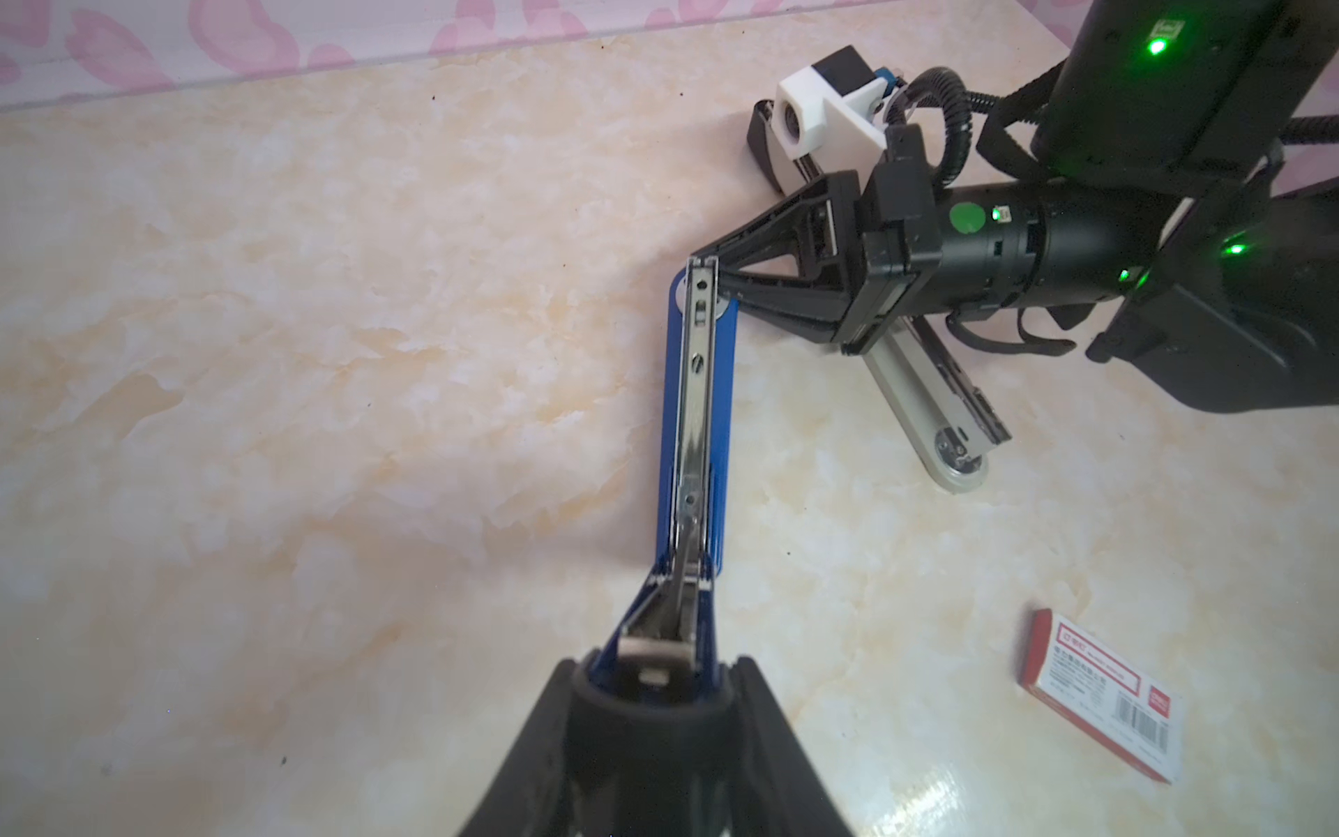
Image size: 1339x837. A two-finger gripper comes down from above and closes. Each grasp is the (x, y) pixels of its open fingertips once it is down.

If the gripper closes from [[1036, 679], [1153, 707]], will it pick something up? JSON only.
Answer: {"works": false, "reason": "too_narrow"}

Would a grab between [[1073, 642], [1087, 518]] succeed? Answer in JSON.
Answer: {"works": false, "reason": "finger_hits_object"}

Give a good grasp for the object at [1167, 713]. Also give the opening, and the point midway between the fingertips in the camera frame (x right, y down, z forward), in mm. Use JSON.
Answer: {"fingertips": [[1084, 759], [1104, 633]], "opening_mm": 62, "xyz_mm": [222, 129, 234]}

